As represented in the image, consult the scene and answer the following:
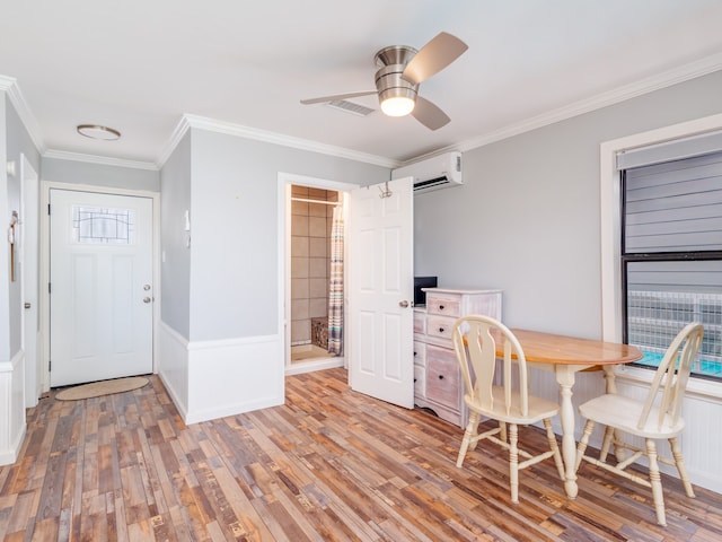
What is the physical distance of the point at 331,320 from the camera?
4.84 meters

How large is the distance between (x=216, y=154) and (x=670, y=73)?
3.10 metres

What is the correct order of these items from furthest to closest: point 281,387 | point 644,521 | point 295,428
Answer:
point 281,387 → point 295,428 → point 644,521

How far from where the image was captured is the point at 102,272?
4.04 metres

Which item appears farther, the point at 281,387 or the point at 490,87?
the point at 281,387

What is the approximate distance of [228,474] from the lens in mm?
2250

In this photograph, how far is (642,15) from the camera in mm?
1767

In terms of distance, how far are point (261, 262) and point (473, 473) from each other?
2.24 metres

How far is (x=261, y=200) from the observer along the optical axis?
3305 millimetres

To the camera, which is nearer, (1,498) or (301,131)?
(1,498)

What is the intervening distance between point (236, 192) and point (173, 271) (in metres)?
1.08

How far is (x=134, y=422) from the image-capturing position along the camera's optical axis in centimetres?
299

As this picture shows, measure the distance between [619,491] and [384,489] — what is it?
128 cm

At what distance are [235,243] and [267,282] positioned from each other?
0.43 metres

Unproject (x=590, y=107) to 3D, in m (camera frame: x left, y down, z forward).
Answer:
(-1.58, -1.12, 2.65)

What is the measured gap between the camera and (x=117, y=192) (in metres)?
4.07

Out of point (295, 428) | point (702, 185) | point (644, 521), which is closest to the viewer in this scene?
point (644, 521)

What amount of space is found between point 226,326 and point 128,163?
232 centimetres

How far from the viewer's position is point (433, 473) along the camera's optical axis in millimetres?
2260

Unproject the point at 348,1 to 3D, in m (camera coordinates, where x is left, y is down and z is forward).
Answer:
(0.06, -1.16, 1.67)

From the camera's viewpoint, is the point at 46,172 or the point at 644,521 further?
the point at 46,172

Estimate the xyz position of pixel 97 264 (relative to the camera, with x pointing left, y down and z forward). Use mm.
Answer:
(2750, -65, 4020)

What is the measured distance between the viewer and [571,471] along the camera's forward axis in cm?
204
